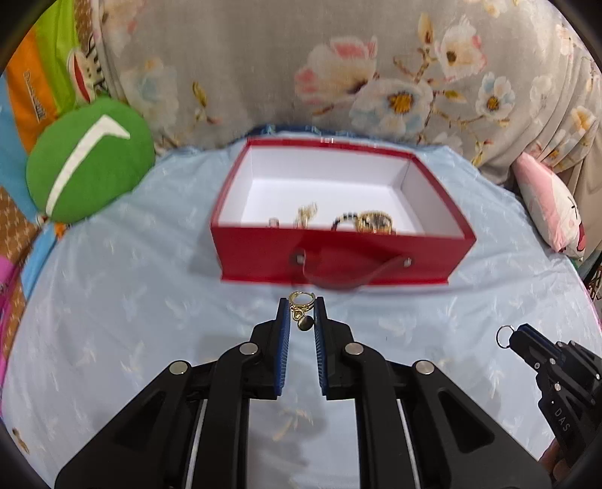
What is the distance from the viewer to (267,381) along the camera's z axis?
63 millimetres

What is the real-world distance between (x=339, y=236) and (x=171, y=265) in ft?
0.763

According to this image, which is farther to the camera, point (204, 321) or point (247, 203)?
point (247, 203)

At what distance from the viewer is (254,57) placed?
35.6 centimetres

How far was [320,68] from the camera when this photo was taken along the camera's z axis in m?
0.387

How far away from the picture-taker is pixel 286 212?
38.1 cm

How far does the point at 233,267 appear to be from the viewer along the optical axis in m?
0.268

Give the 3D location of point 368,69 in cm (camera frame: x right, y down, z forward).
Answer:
(14.7, -38.5, 38.6)

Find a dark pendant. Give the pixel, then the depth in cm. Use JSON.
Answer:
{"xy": [305, 323], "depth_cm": 12.4}

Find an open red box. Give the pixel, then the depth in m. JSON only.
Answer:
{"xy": [339, 260], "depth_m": 0.257}

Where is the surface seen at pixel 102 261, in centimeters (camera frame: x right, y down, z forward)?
(-33.2, 3.0, 28.1)

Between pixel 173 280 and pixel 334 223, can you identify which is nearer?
pixel 173 280

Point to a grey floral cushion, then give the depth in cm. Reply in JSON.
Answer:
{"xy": [339, 68], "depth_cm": 38.7}

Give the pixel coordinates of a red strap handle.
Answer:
[350,275]

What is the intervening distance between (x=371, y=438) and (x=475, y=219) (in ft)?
1.838

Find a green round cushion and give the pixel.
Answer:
[90,162]

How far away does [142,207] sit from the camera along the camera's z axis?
0.374 meters

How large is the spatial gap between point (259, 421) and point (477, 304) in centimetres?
33.1

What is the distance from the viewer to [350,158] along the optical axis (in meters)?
0.415

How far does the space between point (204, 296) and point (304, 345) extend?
0.134m

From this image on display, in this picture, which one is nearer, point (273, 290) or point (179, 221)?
point (273, 290)

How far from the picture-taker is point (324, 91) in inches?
17.31
